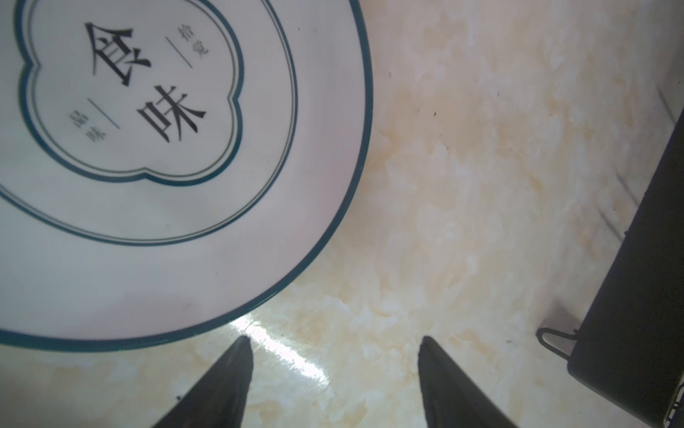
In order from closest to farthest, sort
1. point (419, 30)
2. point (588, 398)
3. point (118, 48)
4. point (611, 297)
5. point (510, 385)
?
point (118, 48), point (419, 30), point (611, 297), point (510, 385), point (588, 398)

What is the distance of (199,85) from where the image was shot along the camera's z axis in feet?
0.362

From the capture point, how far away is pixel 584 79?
200 millimetres

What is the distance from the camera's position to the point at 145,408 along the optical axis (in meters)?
0.123

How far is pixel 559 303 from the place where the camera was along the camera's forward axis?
0.227m

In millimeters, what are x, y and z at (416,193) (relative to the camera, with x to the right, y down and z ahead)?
(56, -13, 160)

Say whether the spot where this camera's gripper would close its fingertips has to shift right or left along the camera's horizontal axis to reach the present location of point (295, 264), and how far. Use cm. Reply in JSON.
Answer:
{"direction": "left", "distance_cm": 1.8}

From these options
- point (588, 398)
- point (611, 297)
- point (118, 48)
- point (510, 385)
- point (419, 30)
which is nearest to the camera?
point (118, 48)

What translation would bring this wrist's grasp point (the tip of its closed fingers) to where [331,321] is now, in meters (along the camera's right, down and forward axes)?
(0.000, 0.013, 0.058)

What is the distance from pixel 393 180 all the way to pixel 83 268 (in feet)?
0.525

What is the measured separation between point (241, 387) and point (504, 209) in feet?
0.678

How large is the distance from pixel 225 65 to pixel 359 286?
135 mm

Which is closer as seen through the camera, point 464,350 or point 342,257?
point 342,257

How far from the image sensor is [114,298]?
10.2cm

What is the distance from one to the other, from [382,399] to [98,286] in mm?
181

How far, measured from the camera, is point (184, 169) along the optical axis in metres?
0.112

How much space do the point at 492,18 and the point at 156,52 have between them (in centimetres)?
20.5

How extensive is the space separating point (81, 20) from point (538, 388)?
15.86 inches

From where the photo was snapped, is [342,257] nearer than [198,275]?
No

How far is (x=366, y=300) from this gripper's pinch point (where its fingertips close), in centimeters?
6.8

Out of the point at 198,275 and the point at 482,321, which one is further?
the point at 482,321

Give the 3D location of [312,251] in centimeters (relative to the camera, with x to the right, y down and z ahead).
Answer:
(-1.0, 1.7, 11.9)

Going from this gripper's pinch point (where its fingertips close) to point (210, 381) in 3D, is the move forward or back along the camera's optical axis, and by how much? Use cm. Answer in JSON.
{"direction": "back", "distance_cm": 2.4}

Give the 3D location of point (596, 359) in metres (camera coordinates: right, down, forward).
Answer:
(0.202, 0.104, 0.183)

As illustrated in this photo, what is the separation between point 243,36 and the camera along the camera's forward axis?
11.3 centimetres

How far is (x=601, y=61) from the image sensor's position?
0.204m

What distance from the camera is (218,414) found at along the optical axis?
2.73 inches
